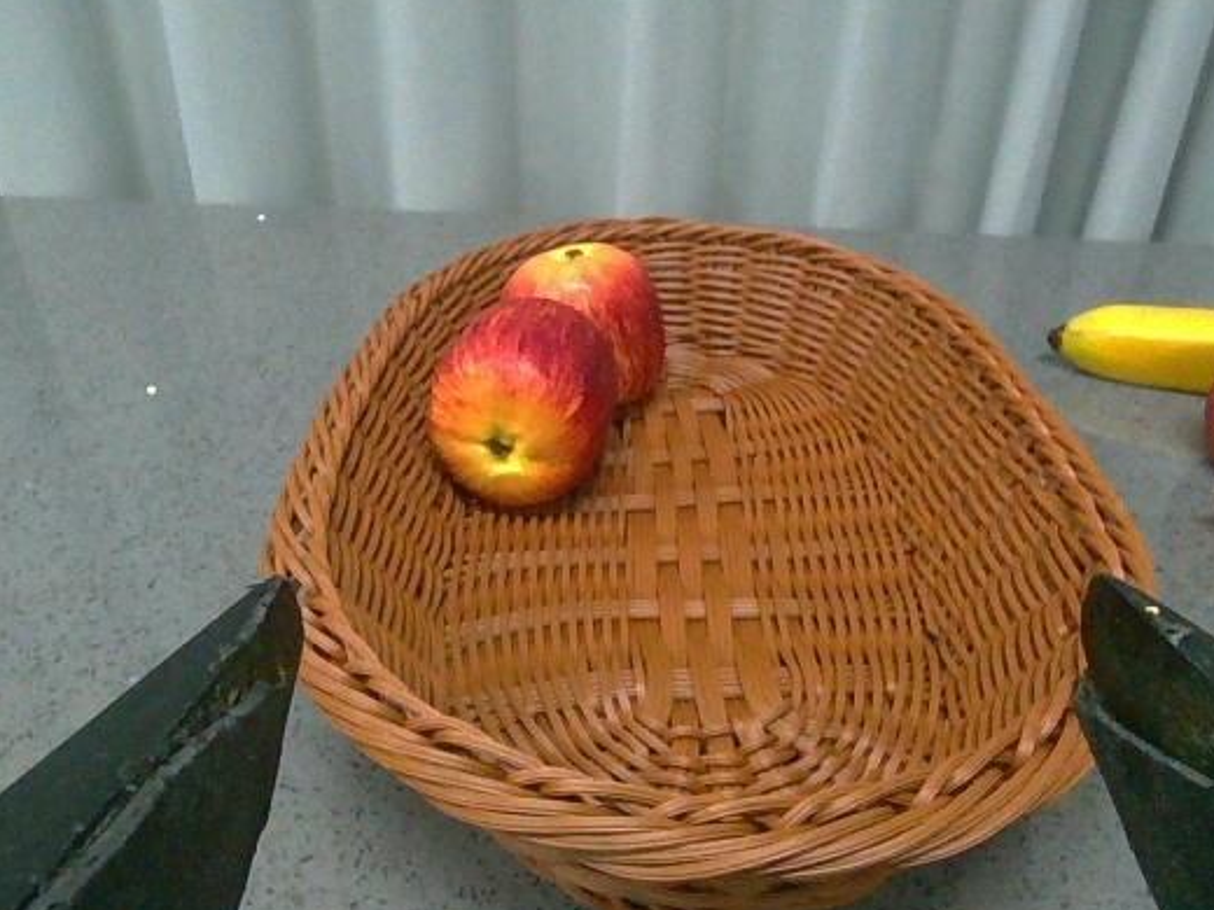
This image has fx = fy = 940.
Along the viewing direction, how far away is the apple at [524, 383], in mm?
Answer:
311
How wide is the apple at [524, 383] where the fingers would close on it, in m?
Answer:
0.065
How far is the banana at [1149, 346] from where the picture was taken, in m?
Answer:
0.450
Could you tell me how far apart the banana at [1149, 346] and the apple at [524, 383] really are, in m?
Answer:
0.326
